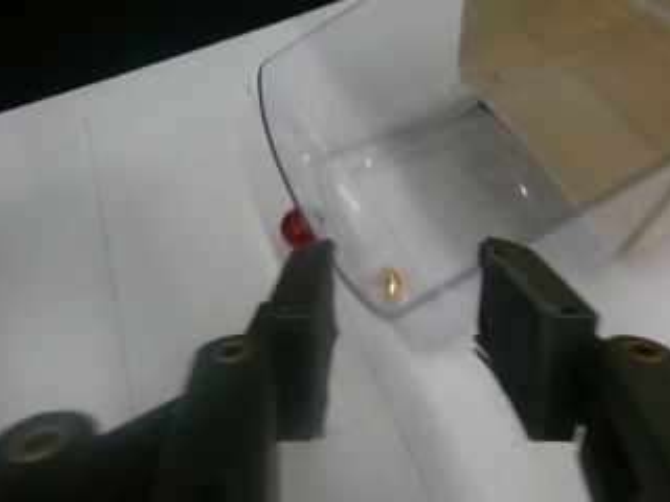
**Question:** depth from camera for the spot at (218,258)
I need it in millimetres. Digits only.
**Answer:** 212

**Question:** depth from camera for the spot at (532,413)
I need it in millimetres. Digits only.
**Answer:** 76

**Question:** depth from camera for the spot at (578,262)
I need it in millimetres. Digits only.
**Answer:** 182

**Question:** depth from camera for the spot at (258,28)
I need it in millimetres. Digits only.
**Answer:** 301

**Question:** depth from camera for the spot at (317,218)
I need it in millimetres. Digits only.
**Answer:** 214

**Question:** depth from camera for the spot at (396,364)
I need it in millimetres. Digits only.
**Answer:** 174

